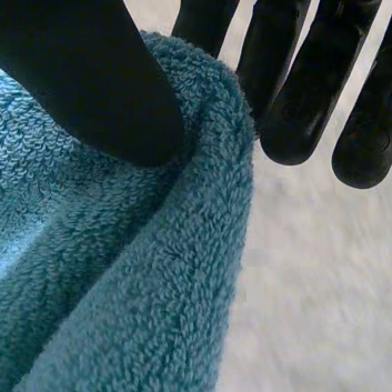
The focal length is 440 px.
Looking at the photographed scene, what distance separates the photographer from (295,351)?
63.4cm

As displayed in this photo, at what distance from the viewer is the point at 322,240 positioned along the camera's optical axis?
0.632 metres

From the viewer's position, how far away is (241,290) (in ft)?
2.163

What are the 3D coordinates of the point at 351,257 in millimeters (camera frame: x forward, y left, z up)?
(621, -224, -89)

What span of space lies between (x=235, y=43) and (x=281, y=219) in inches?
11.23

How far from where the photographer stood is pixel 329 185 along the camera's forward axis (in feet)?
2.078

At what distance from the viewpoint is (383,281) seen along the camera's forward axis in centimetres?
60.8

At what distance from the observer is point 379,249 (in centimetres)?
61.1

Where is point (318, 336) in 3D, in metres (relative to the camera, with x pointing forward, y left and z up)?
(0.627, -0.176, -0.201)

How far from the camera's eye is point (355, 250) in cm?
61.9

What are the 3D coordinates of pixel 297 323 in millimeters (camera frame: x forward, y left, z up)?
(636, -147, -185)

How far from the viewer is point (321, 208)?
0.635m

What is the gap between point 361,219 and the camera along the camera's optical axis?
2.033 ft

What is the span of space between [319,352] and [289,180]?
25.1 cm
